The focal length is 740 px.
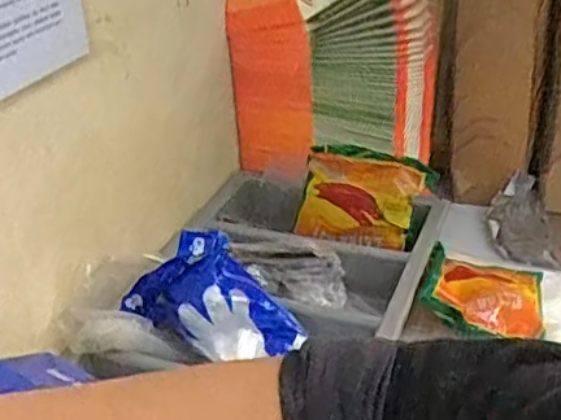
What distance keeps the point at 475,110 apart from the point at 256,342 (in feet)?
1.584

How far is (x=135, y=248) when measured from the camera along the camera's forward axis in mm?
769

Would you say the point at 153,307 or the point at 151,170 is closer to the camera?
the point at 153,307

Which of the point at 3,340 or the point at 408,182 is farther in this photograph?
the point at 408,182

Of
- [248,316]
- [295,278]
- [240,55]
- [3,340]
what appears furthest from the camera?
[240,55]

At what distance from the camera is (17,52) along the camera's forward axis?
0.586 metres

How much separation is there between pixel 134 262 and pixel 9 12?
0.926 feet

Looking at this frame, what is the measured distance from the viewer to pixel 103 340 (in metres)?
0.683

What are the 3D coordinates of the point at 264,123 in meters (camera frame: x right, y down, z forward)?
(-0.021, -0.112, 0.961)

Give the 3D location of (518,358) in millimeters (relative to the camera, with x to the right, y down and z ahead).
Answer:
(98, 61, 303)

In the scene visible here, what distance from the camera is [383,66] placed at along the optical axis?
85.3 centimetres

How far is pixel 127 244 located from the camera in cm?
75.7

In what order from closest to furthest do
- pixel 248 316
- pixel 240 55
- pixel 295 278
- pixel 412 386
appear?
pixel 412 386, pixel 248 316, pixel 295 278, pixel 240 55

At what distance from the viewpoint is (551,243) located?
3.243 ft

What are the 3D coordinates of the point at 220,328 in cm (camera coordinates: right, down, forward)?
(-5.5, 11.0, 69.8)

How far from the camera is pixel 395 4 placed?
808mm

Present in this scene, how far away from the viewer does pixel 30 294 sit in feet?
2.119

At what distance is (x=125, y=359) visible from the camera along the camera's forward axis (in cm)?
69.1

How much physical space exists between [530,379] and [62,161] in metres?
0.490

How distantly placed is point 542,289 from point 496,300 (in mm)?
100

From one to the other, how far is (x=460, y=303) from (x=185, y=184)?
33.7 cm

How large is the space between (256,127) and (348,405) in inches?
26.79

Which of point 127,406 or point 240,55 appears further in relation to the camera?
point 240,55
